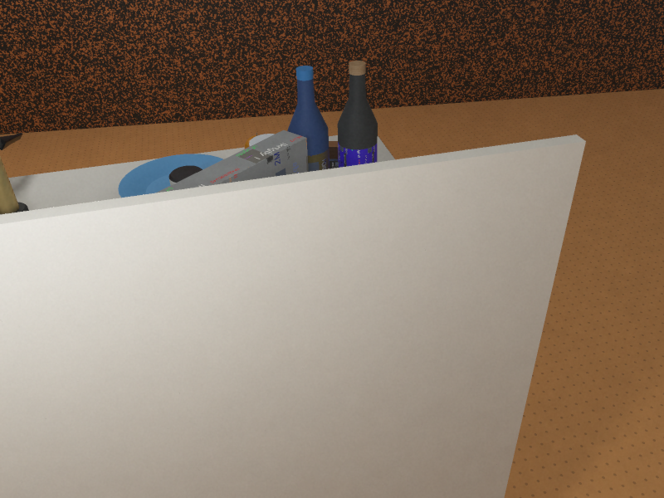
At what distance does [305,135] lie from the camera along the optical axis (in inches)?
43.30

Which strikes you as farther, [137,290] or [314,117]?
[314,117]

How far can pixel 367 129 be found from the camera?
1117mm

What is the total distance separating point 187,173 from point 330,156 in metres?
0.411

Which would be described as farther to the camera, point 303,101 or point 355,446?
point 303,101

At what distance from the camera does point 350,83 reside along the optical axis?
1.093 meters

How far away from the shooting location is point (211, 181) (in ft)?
3.152

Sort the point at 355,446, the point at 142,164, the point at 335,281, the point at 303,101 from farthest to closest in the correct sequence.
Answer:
1. the point at 142,164
2. the point at 303,101
3. the point at 355,446
4. the point at 335,281

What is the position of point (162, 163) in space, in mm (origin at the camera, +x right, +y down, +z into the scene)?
(-395, -198, 1408)

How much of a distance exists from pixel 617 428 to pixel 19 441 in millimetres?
1716

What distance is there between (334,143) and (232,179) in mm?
509

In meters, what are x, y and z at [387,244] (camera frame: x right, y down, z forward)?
(0.067, -0.006, 0.737)

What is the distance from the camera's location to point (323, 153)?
1.131m

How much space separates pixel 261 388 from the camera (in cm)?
82.5

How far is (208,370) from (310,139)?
0.494 metres

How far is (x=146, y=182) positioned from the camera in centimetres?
135.7

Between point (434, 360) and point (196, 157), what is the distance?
81.3 cm

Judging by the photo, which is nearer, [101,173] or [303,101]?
[303,101]

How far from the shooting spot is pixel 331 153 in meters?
1.431

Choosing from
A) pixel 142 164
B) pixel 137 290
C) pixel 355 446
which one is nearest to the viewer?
pixel 137 290

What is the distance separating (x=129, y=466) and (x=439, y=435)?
47.8 cm

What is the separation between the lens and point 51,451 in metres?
0.798

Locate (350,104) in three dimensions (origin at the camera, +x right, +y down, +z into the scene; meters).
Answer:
(0.034, -0.264, 1.110)
